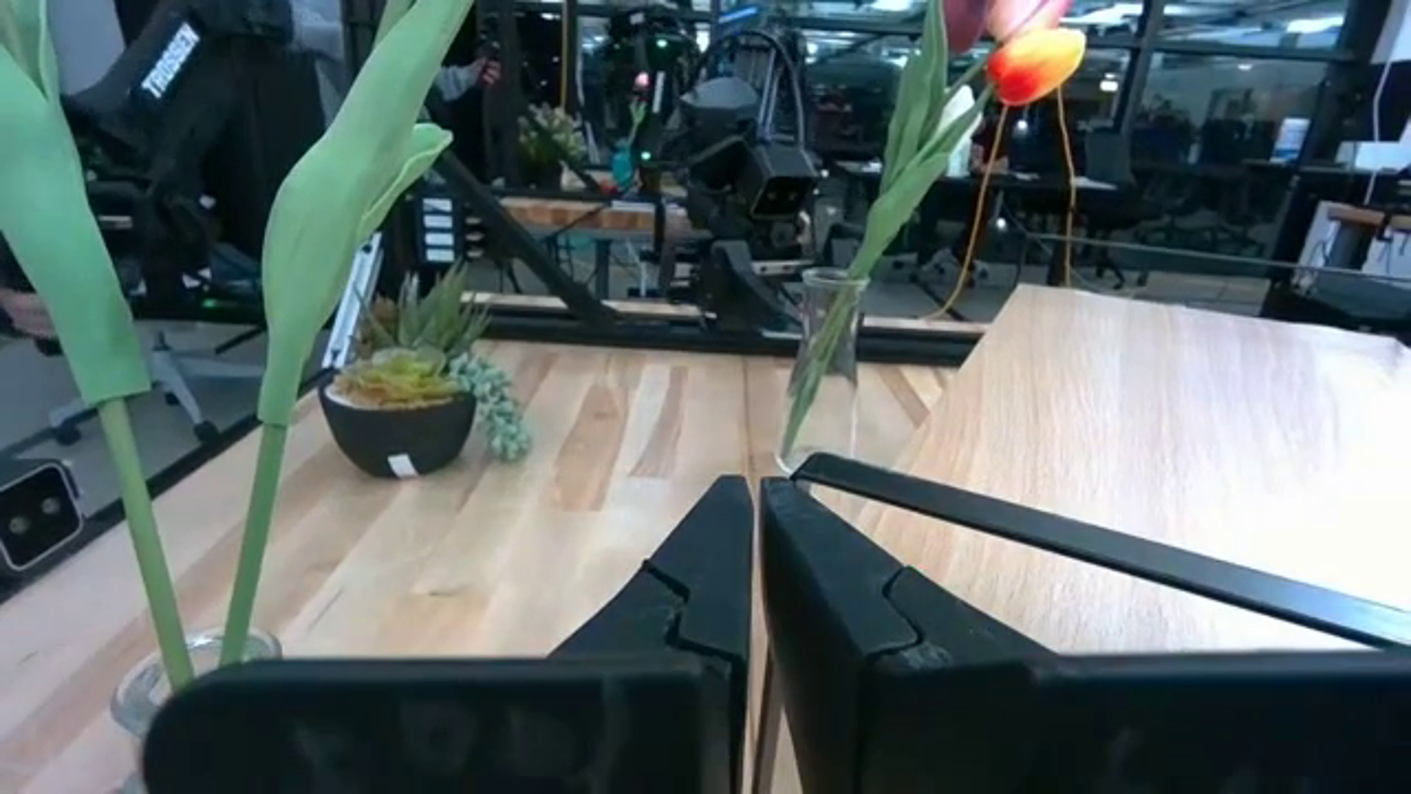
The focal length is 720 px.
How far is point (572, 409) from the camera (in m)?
0.606
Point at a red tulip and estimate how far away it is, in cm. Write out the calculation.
Location: (1037, 62)
Opposite edges: (993, 83), (1083, 42)
Span in the image = √((1083 - 993)² + (83 - 42)²) = 99 px
Real span ≈ 4.9 cm
Depth = focal length × real span / span in the image = 720 × 4.9 / 99 = 35.6 cm
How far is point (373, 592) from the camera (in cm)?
37.2
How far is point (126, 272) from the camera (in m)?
0.736
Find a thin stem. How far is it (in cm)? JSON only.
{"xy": [115, 422], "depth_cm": 14.8}
